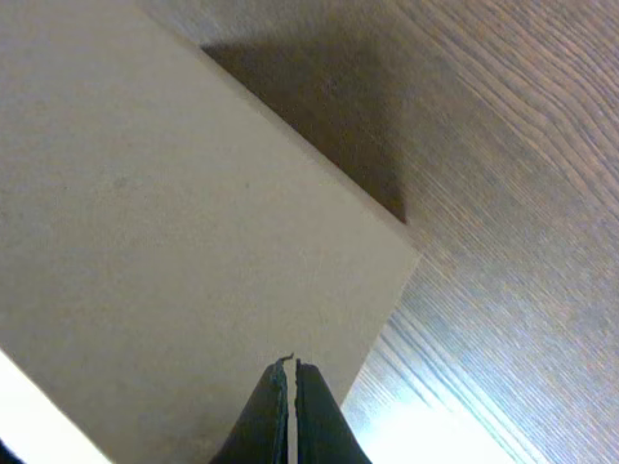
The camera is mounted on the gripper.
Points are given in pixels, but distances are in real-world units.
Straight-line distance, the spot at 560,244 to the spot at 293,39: 21.5 centimeters.
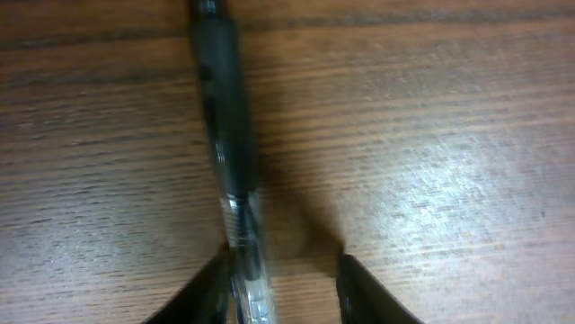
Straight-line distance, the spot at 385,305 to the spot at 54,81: 9.4 centimeters.
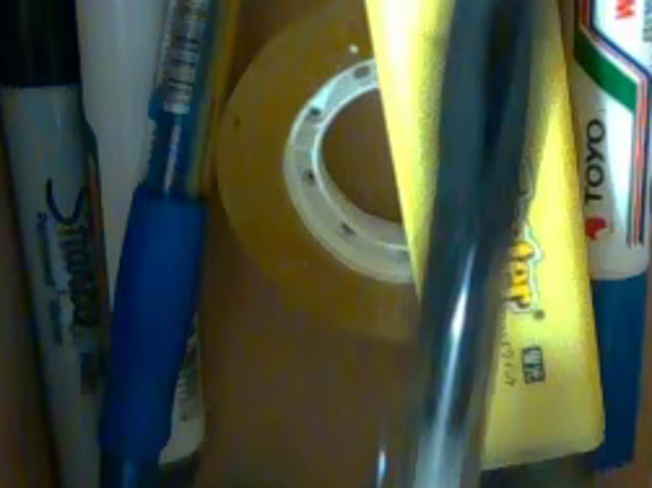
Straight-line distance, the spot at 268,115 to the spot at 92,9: 2.9 centimeters.
